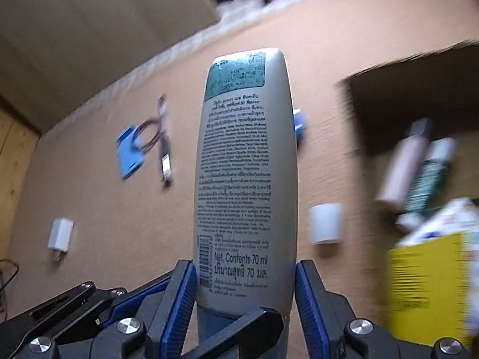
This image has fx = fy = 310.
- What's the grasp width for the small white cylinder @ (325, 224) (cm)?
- approx. 2.5 centimetres
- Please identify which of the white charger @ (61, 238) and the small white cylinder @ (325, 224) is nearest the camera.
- the small white cylinder
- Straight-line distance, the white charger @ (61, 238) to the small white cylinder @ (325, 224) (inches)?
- approx. 14.6 inches
